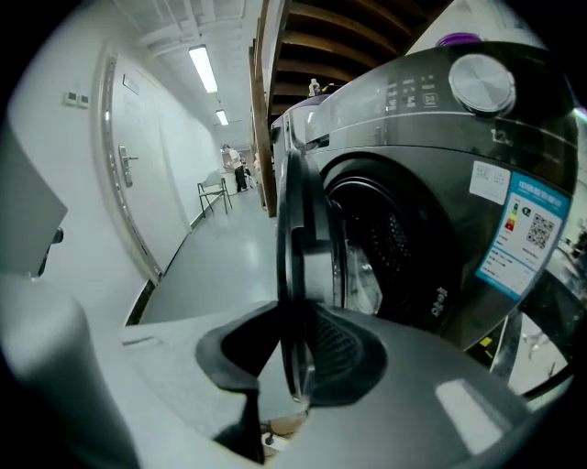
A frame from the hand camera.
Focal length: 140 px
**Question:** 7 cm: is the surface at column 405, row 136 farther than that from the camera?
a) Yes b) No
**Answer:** a

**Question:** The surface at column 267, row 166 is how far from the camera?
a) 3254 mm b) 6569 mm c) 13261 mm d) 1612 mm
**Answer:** d

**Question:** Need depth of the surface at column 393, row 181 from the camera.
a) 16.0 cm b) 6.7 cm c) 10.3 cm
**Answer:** a

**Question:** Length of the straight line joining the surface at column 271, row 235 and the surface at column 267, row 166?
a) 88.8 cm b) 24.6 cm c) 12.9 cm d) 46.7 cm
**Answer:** a

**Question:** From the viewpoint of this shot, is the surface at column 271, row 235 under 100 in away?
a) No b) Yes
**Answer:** b

